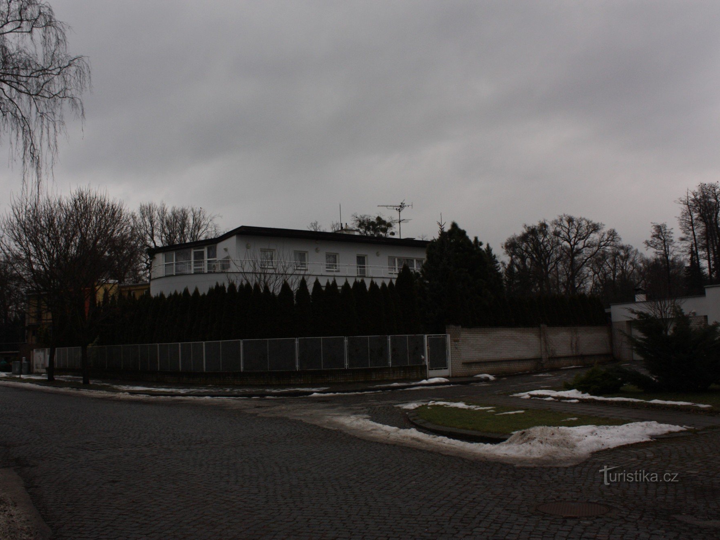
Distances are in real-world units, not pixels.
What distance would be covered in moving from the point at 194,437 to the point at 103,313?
23810 millimetres

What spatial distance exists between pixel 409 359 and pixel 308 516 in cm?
2020

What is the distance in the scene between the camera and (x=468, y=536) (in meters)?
4.99

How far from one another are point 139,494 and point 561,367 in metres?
28.9

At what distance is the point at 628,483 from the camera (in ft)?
22.1

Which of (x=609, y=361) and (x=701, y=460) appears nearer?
(x=701, y=460)

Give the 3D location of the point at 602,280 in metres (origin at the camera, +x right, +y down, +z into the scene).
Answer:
(25.53, 1.15, 60.72)

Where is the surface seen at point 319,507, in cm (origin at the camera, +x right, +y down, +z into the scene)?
(-43, 252, 606)

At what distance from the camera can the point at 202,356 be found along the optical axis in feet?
86.9

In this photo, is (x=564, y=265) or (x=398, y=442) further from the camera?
(x=564, y=265)

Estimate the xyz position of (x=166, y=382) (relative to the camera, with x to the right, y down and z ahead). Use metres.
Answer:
(-9.50, 5.54, 27.93)

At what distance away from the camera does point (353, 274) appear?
43.6 metres

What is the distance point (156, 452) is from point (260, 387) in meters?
14.5

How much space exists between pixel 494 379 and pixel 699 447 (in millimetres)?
17978

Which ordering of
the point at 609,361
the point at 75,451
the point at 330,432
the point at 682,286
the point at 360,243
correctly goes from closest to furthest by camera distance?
the point at 75,451
the point at 330,432
the point at 609,361
the point at 360,243
the point at 682,286

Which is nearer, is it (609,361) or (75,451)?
(75,451)

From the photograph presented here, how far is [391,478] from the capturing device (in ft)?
24.3

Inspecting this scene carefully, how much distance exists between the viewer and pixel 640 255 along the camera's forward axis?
6392 cm

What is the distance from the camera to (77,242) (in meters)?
28.9

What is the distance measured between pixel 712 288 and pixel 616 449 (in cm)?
1846

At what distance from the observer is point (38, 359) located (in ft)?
154

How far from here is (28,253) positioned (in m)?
28.1

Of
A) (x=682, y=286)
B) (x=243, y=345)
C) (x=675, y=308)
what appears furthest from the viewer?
(x=682, y=286)
